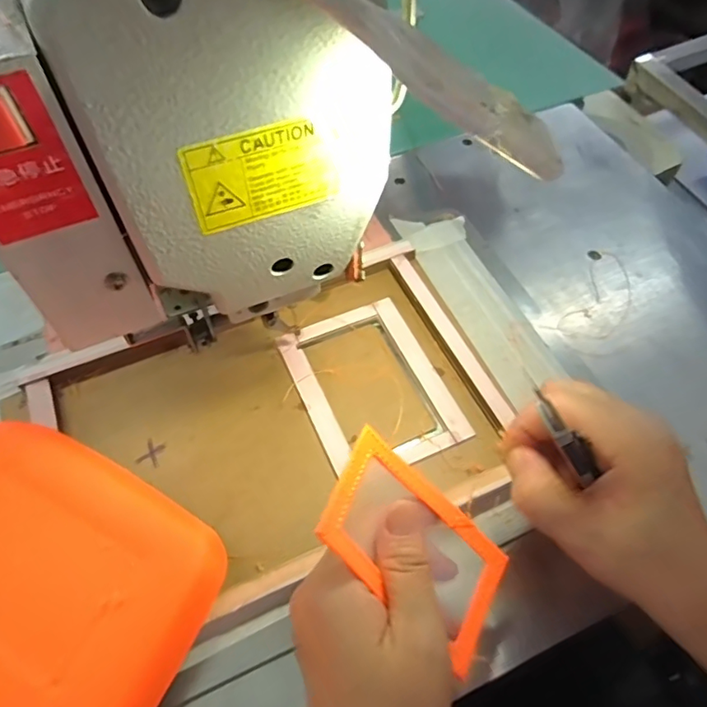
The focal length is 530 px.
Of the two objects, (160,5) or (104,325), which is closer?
(160,5)

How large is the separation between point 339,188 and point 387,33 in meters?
0.066

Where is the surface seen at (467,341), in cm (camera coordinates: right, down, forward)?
(8.0, -0.8, 37.8)

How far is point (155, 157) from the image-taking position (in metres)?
0.183

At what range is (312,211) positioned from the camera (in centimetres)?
23.0

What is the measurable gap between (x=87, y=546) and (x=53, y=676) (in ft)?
0.196

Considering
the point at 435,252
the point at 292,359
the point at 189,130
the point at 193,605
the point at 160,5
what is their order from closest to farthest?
the point at 160,5 → the point at 189,130 → the point at 193,605 → the point at 292,359 → the point at 435,252

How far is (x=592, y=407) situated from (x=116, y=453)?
0.916ft

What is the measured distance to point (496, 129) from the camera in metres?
0.194

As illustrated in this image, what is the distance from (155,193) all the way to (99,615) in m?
0.207

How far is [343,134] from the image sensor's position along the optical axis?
206mm

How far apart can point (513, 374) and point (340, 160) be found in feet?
0.711

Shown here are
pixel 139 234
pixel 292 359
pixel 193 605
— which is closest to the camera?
pixel 139 234

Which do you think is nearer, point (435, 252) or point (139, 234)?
point (139, 234)

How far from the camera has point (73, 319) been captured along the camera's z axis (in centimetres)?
23.0

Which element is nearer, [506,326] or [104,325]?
[104,325]

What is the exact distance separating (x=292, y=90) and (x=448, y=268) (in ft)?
0.839

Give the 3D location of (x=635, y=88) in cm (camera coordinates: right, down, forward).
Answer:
(38.1, -35.7, 72.9)

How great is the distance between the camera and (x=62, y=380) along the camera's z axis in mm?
362

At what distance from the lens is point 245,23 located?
16.7cm

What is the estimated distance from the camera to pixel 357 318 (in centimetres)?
39.4

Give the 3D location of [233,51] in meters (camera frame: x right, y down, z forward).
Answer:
(-0.038, -0.096, 0.171)

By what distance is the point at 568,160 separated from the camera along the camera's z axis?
0.493m
